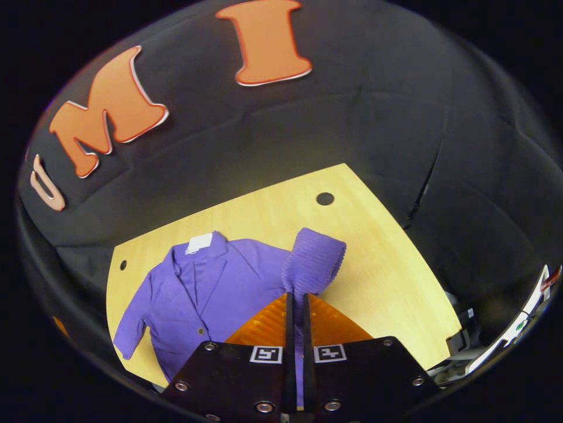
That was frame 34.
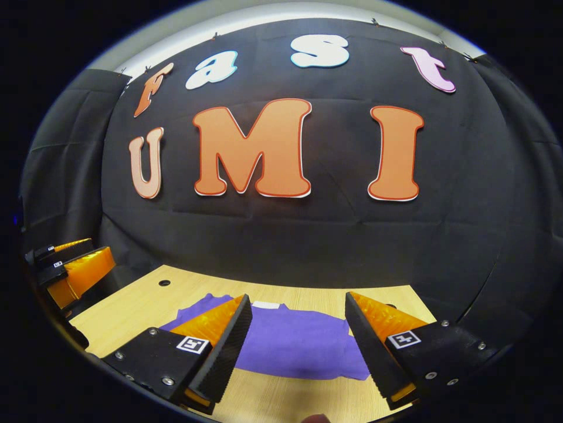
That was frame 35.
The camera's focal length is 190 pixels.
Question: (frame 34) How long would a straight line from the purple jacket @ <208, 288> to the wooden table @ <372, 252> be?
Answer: 0.408 metres

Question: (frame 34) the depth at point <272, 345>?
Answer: 0.067 metres

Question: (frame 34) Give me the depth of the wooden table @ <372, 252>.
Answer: 0.393 metres

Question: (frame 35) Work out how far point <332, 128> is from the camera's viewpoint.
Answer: 0.409 metres

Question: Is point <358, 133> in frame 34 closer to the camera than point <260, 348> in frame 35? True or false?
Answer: False

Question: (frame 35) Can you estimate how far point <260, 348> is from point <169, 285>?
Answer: 0.465 metres

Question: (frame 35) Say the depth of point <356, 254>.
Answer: 0.539 metres

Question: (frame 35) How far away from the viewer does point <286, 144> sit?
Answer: 0.436 metres

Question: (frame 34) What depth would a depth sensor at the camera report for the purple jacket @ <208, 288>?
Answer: 0.408 metres

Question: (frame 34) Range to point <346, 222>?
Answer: 0.472 metres

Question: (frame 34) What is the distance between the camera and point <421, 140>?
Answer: 0.470 metres

